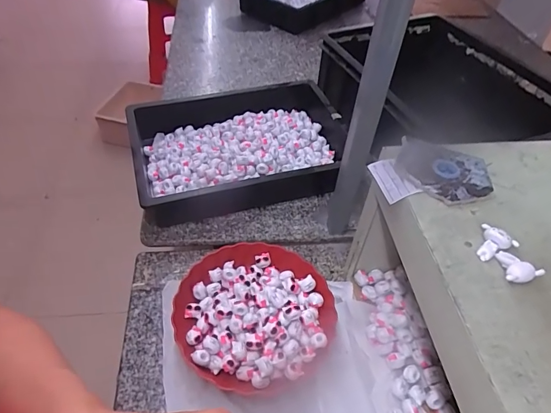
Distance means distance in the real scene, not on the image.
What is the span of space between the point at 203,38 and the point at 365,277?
1112 millimetres

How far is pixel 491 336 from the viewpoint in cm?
34.7

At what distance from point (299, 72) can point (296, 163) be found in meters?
0.486

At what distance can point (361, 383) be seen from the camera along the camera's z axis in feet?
1.915

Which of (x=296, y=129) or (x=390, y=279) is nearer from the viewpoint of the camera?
(x=390, y=279)

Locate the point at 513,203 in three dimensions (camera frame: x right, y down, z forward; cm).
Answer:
(25.6, -0.4, 45.3)

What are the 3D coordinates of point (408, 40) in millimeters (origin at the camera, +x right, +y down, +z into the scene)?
(363, -459, 1124)

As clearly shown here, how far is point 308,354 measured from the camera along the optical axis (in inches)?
23.35

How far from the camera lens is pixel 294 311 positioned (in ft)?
1.976

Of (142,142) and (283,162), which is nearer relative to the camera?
(283,162)

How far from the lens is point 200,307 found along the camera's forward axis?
2.091ft

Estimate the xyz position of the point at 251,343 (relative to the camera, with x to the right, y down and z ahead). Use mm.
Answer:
(-36, 195, 572)

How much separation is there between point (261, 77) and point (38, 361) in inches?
41.16

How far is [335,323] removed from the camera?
622 mm

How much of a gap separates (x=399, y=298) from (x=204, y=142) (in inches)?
20.05

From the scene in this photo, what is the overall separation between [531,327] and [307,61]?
40.85 inches

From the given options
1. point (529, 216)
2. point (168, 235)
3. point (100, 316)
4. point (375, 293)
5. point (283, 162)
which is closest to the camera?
point (529, 216)

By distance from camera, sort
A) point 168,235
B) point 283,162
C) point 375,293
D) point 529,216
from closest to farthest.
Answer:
point 529,216 < point 375,293 < point 168,235 < point 283,162

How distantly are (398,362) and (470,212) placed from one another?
0.269 metres

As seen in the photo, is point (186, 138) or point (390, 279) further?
point (186, 138)

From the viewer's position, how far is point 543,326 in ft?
1.167

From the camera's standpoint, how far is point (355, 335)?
2.080 ft

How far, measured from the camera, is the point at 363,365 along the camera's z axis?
603 millimetres
